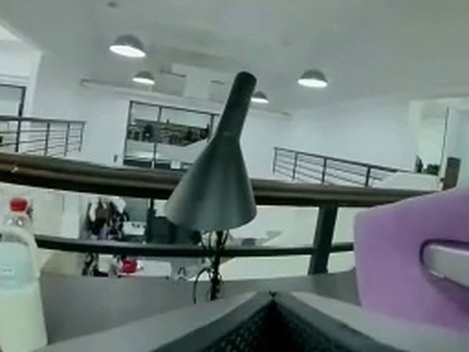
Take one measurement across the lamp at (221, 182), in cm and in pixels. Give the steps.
True size ≈ 10.3 cm
Opposite edges: (191, 168), (253, 197)
Size in the image = sqrt((253 - 191)^2 + (197 - 168)^2) = 68 px
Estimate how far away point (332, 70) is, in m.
5.448
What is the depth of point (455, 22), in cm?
323.2
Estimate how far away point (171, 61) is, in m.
5.647
